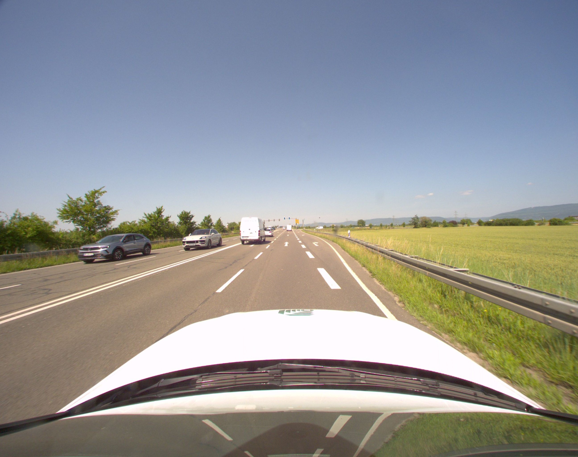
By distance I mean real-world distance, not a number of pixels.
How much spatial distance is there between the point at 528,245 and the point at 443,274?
84.0 ft

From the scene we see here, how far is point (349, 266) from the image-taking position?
852 centimetres

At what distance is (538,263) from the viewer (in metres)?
10.1

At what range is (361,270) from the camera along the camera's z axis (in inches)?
300

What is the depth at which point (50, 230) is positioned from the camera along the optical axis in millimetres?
14848

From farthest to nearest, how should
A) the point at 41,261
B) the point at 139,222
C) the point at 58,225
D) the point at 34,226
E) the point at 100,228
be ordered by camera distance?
1. the point at 139,222
2. the point at 100,228
3. the point at 58,225
4. the point at 34,226
5. the point at 41,261

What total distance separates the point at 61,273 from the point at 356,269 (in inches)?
465

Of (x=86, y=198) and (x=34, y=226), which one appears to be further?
(x=86, y=198)

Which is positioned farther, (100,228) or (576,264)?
(100,228)

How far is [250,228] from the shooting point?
20.0m

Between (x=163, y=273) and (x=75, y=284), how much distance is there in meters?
2.20

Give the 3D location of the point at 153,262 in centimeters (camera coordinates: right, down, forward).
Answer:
(-673, 169, 1046)

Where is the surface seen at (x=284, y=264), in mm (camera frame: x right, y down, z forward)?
(-339, 1551, 9037)

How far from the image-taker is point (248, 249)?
634 inches

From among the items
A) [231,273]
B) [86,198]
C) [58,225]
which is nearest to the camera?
[231,273]

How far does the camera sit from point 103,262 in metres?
11.9

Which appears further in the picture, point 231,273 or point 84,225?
point 84,225

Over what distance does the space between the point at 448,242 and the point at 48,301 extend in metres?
33.6

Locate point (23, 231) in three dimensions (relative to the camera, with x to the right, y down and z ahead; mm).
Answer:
(-17074, 272, 13688)

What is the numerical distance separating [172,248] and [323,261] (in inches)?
652

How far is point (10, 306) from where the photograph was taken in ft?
14.8

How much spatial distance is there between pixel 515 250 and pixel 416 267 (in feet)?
64.9

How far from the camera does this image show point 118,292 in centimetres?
530
